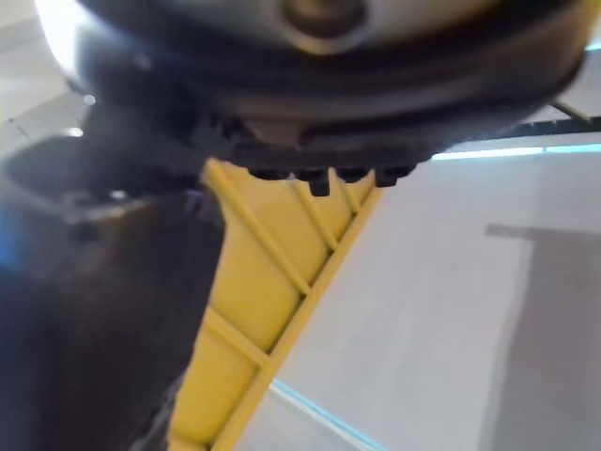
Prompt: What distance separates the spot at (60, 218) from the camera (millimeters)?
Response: 42 millimetres

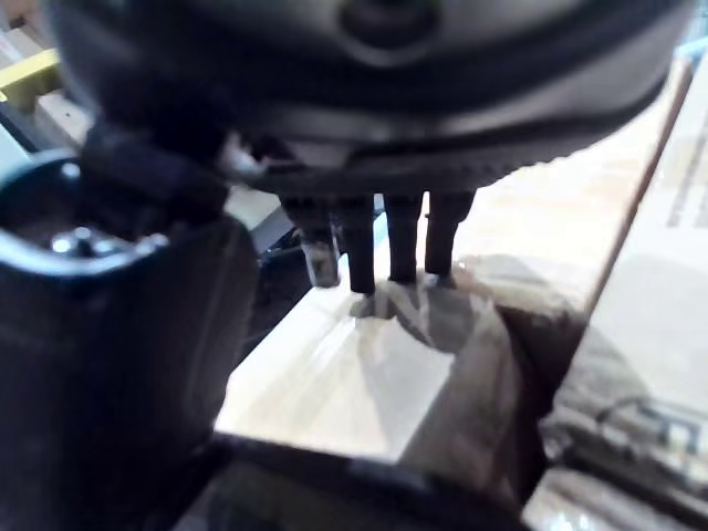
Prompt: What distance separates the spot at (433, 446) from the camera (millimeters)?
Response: 86 millimetres

